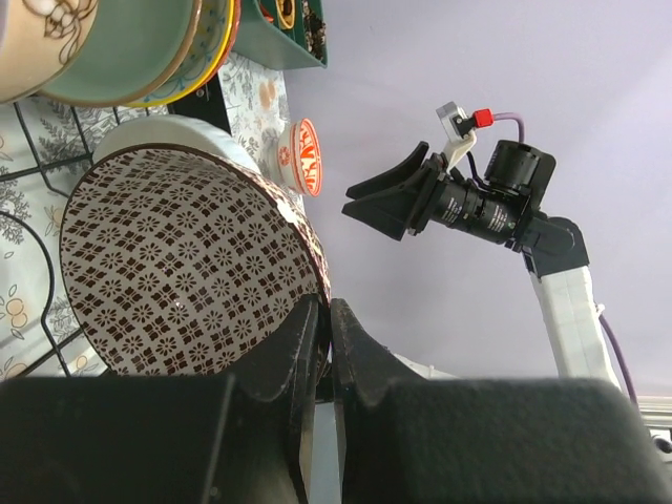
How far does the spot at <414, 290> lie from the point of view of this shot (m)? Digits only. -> 0.830
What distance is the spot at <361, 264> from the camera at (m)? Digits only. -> 0.832
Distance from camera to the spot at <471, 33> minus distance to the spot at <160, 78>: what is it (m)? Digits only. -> 0.449
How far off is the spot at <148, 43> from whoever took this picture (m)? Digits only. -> 0.195
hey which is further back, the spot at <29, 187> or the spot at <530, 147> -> spot at <530, 147>
